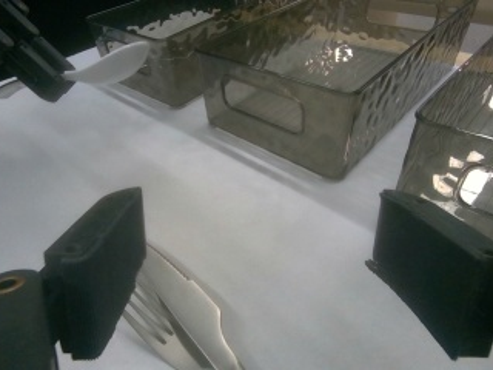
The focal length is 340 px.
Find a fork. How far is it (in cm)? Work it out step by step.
Location: (150, 324)
Edge pixels: (148, 342), (176, 321)
Size in pixels = √((176 − 148)² + (342 − 321)²) = 35 px
Physical size ≈ 1.9 cm
Depth = focal length × physical size ÷ size in pixels = 340 × 1.9 ÷ 35 = 18.5 cm
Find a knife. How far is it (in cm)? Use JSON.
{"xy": [191, 307], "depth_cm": 19.2}
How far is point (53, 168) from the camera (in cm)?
31.0
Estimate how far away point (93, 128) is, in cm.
35.7
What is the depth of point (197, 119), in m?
0.350
